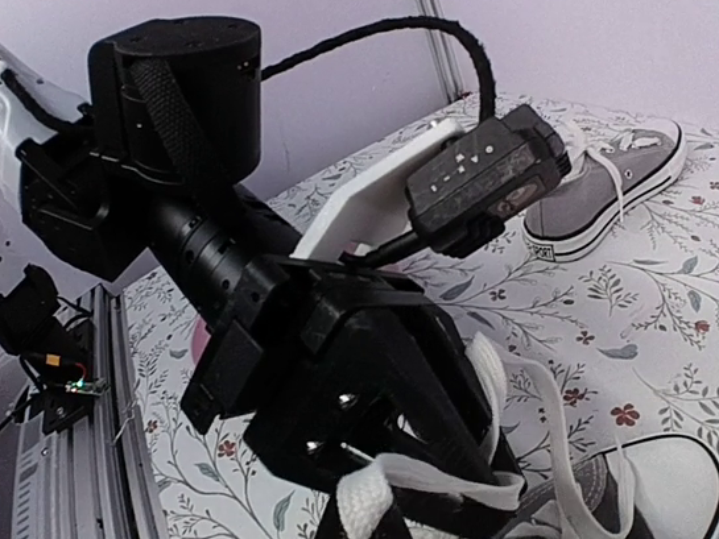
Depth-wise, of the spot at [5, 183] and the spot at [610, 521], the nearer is the spot at [610, 521].
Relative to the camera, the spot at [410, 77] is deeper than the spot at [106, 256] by 60.5 cm.
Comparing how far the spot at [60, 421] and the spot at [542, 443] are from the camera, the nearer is the spot at [542, 443].
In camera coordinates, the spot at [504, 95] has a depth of 72.2 cm.
